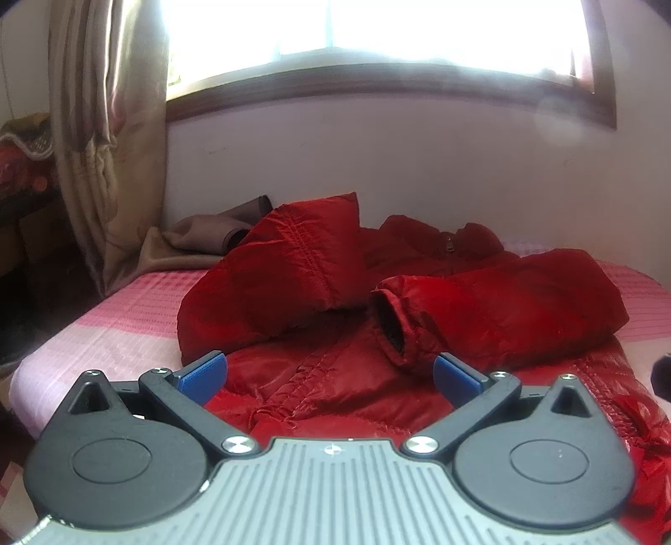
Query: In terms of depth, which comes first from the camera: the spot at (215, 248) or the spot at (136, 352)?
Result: spot at (136, 352)
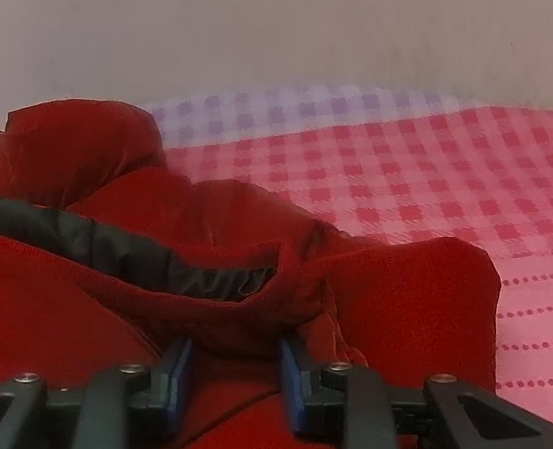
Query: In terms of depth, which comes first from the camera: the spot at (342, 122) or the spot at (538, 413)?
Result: spot at (538, 413)
